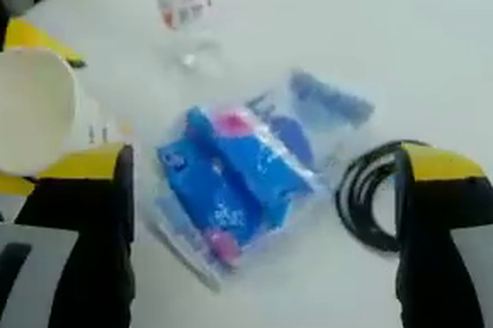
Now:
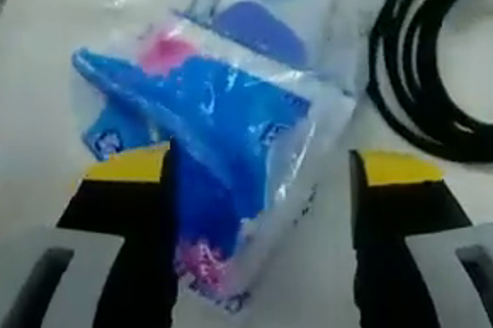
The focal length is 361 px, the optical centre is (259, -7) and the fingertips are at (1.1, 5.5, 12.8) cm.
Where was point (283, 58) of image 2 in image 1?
[302, 160]
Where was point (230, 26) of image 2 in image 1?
[279, 129]
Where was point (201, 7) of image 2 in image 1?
[260, 107]
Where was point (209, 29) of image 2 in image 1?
[266, 124]
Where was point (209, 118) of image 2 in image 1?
[263, 177]
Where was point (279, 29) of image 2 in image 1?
[304, 143]
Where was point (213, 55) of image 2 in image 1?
[264, 140]
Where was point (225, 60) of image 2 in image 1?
[271, 147]
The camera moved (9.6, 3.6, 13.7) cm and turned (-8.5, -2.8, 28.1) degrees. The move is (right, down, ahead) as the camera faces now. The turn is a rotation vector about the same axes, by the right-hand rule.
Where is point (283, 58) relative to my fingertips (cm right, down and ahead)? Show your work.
Same point in image 1: (302, 160)
Lens distortion: too large to triangulate
Depth by eye ≈ 16.9 cm
Right of the camera = (x - centre x) · depth / focal length = (283 - 259) · 16.9 / 361 = 1.1 cm
Down from the camera = (y - centre y) · depth / focal length = (58 - (-7)) · 16.9 / 361 = 3.0 cm
Offset = (right, down, depth) - fingertips = (1.1, 3.0, 16.9) - (1.1, 5.5, 12.8) = (0.0, -2.5, 4.1) cm
Between the fingers? no
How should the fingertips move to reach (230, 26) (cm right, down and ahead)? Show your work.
Same point in image 1: (279, 129)
Lens distortion: small
With the camera's turn undone = (279, 129) rotated by (8.5, 2.8, -28.1) degrees = (342, 45)
Disparity in x = 342 - 230 = 112 px
Pixels from centre = 342 - 259 = 83 px
Depth = (focal length · move right - pixels from centre · move ahead) / disparity = (361 · 9.6 - 83 · 13.7) / 112 = (3465.6 - 1137.1) / 112 = 2328.5 / 112 = 20.8 cm
Right of the camera = (x - centre x) · depth / focal length = (230 - 259) · 20.8 / 361 = -1.7 cm
Down from the camera = (y - centre y) · depth / focal length = (26 - (-7)) · 20.8 / 361 = 1.9 cm
Offset = (right, down, depth) - fingertips = (-1.7, 1.9, 20.8) - (1.1, 5.5, 12.8) = (-2.8, -3.6, 8.0) cm
Between the fingers? no
